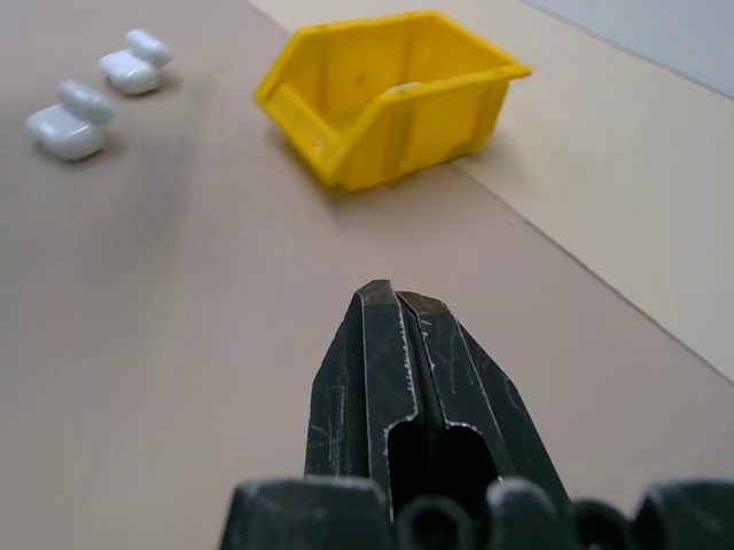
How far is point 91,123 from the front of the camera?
0.30 metres

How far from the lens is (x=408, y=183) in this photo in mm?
329

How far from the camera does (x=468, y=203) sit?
0.32 metres

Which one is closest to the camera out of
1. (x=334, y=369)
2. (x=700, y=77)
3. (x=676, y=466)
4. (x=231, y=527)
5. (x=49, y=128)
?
(x=231, y=527)

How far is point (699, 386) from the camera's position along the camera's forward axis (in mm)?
244

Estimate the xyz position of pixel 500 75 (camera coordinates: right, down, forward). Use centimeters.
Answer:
(9.7, -14.0, 31.5)

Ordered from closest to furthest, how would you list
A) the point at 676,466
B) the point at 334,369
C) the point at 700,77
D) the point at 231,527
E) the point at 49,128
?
1. the point at 231,527
2. the point at 334,369
3. the point at 676,466
4. the point at 49,128
5. the point at 700,77

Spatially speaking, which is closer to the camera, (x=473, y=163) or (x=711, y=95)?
(x=473, y=163)

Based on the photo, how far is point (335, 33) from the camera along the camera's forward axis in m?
0.33

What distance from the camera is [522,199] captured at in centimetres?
33.2

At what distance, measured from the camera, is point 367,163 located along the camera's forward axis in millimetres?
296

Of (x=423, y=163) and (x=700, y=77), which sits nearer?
(x=423, y=163)

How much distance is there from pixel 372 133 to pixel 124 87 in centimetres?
22.0

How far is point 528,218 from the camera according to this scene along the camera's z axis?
0.32 meters

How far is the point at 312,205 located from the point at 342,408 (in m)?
0.25

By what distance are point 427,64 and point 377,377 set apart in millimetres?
385

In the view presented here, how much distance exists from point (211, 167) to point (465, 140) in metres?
0.19

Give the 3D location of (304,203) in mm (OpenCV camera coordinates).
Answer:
(-39, -47, 301)

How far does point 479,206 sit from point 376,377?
278 millimetres

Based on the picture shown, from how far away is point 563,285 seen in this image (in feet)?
0.93

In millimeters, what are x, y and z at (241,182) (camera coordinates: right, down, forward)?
(-83, -62, 308)

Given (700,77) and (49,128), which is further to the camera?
(700,77)

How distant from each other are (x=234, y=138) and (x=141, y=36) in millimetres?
127
